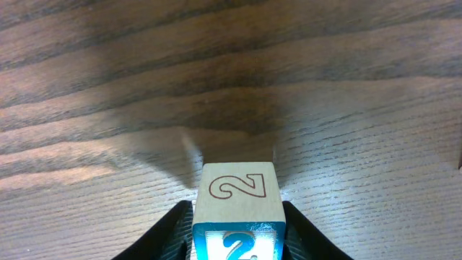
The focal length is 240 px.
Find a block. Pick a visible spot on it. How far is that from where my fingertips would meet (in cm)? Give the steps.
Where the fingertips would meet: at (230, 213), depth ≈ 9.5 cm
Block: at (240, 217), depth ≈ 7.4 cm
Forward = object depth − fingertip depth = 7.4 − 9.5 = -2.1 cm
Right of the fingertips ≈ 0.3 cm
Down from the fingertips ≈ -0.6 cm
Total distance = √(forward² + right² + down²) = √((-2.1)² + 0.3² + (-0.6)²) = 2.2 cm
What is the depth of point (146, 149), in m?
0.096
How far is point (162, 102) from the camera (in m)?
0.086
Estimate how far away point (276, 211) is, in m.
0.076
